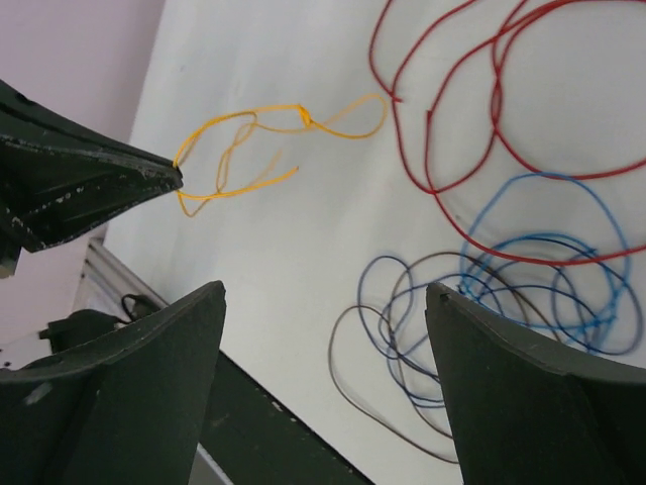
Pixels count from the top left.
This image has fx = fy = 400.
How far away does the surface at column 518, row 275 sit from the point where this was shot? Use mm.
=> 294 mm
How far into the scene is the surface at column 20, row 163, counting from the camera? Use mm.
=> 185 mm
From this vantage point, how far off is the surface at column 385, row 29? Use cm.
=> 37.9 cm
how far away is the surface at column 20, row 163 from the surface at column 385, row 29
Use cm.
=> 32.6 cm
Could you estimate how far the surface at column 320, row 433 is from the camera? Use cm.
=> 39.1 cm
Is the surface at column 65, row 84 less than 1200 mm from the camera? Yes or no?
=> yes
